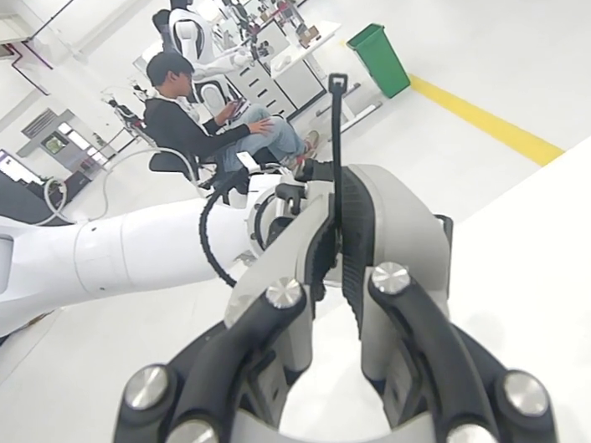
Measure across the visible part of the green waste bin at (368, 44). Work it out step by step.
Actual size ≈ 48.2 cm
Edges: (362, 30), (403, 88)
Size in pixels = √((403 − 362)² + (88 − 30)²) = 71 px
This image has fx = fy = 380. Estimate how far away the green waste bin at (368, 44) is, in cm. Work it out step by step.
Distance = focal length × actual size / size in pixels = 380 × 48.2 / 71 = 258.0 cm
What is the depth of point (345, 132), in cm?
270.2
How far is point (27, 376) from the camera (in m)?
2.919
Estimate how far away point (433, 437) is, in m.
0.061
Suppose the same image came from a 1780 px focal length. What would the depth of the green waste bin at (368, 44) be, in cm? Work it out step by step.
Distance = focal length × actual size / size in pixels = 1780 × 48.2 / 71 = 1208.4 cm
